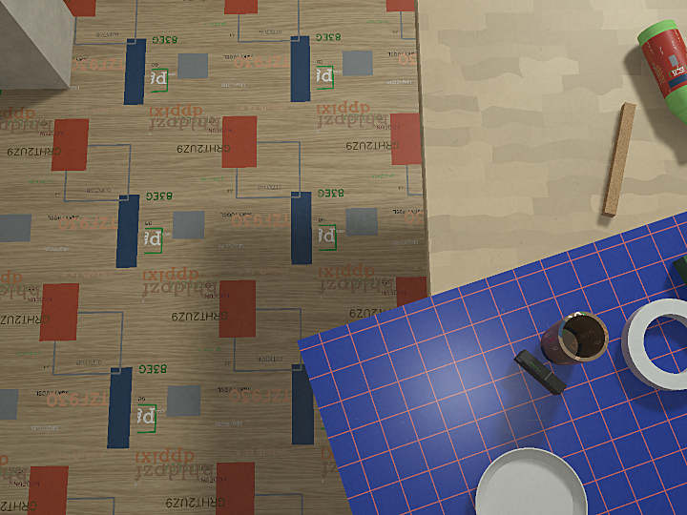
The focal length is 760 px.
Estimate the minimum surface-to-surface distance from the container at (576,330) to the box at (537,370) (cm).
1.3
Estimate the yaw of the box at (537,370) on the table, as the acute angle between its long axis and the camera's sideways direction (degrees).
43
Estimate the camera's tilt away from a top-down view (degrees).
13
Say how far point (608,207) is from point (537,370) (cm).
24.4
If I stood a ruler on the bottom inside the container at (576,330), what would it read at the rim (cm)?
9.3
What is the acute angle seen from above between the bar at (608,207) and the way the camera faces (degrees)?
14
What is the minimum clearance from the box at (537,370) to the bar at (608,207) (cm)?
21.9
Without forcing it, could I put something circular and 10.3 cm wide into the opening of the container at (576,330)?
no
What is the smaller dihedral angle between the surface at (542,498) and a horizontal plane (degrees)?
0
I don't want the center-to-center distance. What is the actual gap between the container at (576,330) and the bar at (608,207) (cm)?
16.1
